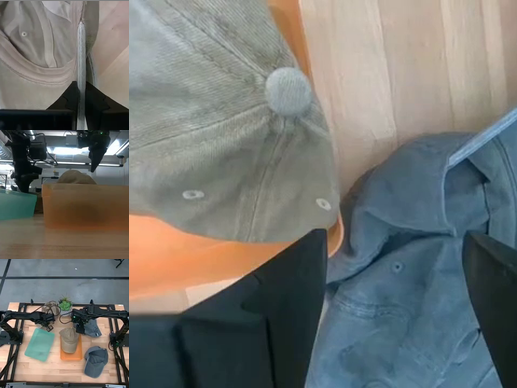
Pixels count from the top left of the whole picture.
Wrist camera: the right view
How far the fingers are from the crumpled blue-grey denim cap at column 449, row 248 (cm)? about 13 cm
